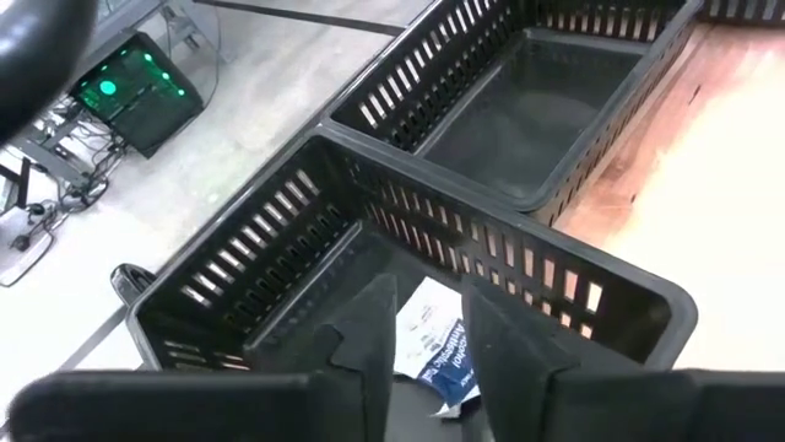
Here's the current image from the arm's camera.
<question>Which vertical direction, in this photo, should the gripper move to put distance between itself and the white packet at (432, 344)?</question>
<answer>up</answer>
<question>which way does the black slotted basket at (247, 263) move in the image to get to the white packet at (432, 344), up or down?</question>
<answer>down</answer>
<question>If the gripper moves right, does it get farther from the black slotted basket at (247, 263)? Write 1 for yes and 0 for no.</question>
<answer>1</answer>
